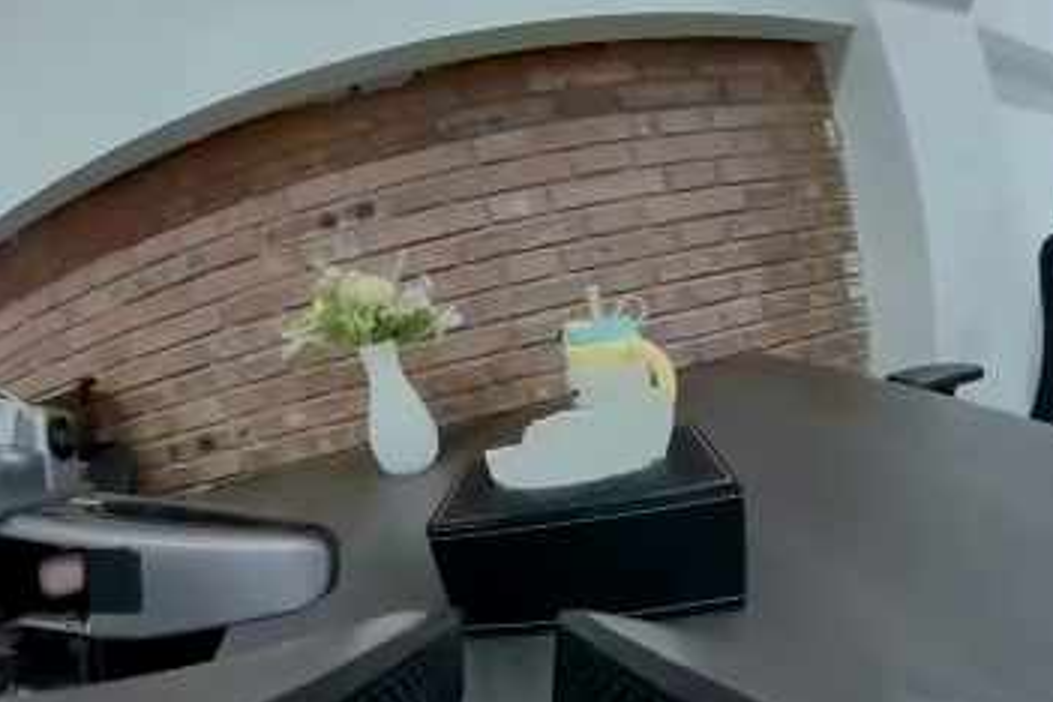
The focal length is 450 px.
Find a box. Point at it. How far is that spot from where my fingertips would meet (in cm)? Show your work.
Where the fingertips would meet: at (486, 604), depth ≈ 10.7 cm
Box: at (589, 529), depth ≈ 27.1 cm
Forward = object depth - fingertip depth = 27.1 - 10.7 = 16.4 cm
Right of the fingertips ≈ 5.4 cm
Down from the fingertips ≈ 3.2 cm
Total distance = sqrt(forward^2 + right^2 + down^2) = sqrt(16.4^2 + 5.4^2 + 3.2^2) = 17.6 cm
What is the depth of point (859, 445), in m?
0.425
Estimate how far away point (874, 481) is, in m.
0.356
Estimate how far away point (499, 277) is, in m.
0.838
